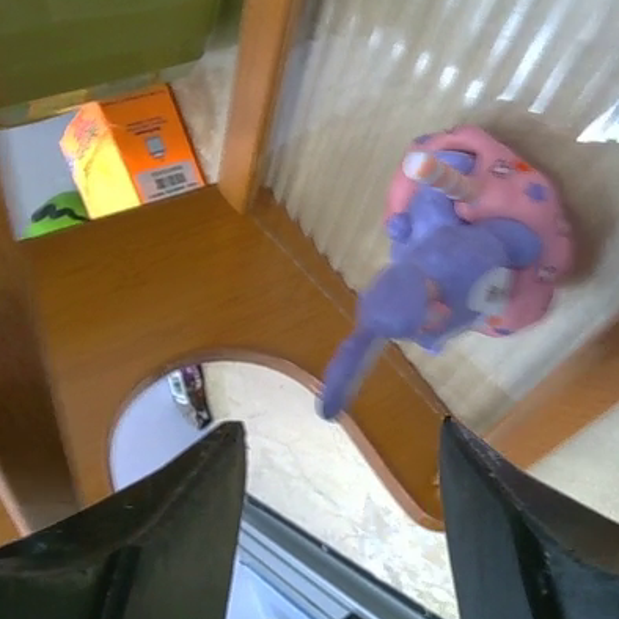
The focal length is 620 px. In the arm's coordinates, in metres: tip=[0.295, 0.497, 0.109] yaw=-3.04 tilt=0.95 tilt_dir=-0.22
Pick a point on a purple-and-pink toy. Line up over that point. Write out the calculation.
Purple-and-pink toy: at (478, 228)
Going straight down, the gripper lands at: (568, 318)
Gap right in the picture ≈ -0.006 m
Gap up in the picture ≈ 0.039 m
Picture right, in the arm's axes = (cos(yaw), sin(yaw)) = (cos(-3.04), sin(-3.04)) = (-0.995, -0.101)
Picture up, in the arm's axes = (-sin(yaw), cos(yaw)) = (0.101, -0.995)
Move = gap right · picture right + gap up · picture up = -0.006 · (-0.995, -0.101) + 0.039 · (0.101, -0.995) = (0.010, -0.038) m
New position = tip + move = (0.295, 0.497) + (0.010, -0.038) = (0.305, 0.459) m
Length of the move = √(0.010² + (-0.038)²) = 0.039 m
Lined up before the move (within 0.02 m)? 0.039 ≥ 0.02, so no
